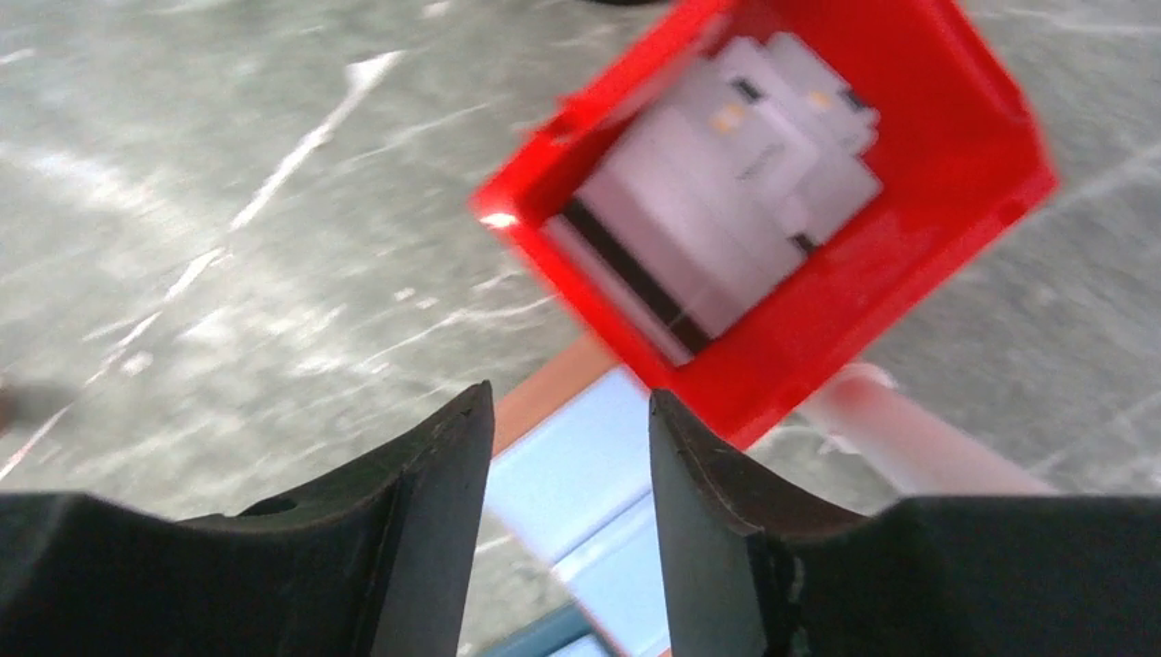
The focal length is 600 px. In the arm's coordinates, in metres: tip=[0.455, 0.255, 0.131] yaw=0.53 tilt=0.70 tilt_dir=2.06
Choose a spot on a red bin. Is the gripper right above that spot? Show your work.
Red bin: pixel (957, 158)
Spot straight below the gripper: (571, 324)
Error right in the picture ~ 0.149 m
Error up in the picture ~ 0.068 m
Picture right, in the arm's axes = (cos(yaw), sin(yaw)) = (cos(0.53), sin(0.53)) = (0.863, 0.506)
Picture up, in the arm's axes = (-sin(yaw), cos(yaw)) = (-0.506, 0.863)
Move = error right * picture right + error up * picture up = 0.149 * (0.863, 0.506) + 0.068 * (-0.506, 0.863) = (0.094, 0.134) m
New position = tip + move = (0.455, 0.255) + (0.094, 0.134) = (0.549, 0.389) m
Distance to move = sqrt(0.094**2 + 0.134**2) = 0.164 m
Lined up (within 0.02 m)? 0.164 >= 0.02, so no
